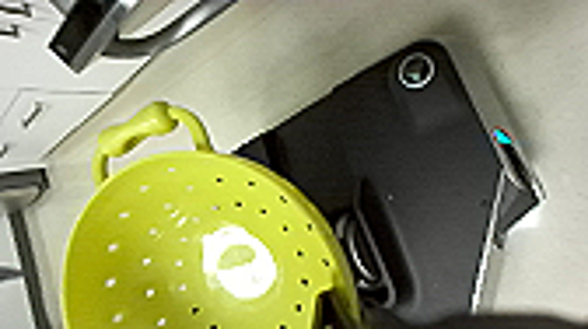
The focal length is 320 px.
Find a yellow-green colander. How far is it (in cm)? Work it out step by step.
Pixel: (197, 257)
Endpoints: (82, 215), (320, 215)
Size in pixels = 320 - 82 = 238 px
Actual size ≈ 12.0 cm
Distance = focal length * actual size / size in pixels = 320 * 12.0 / 238 = 16.1 cm
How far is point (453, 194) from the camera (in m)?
0.490
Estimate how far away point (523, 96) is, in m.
0.669
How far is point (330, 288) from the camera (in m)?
0.150
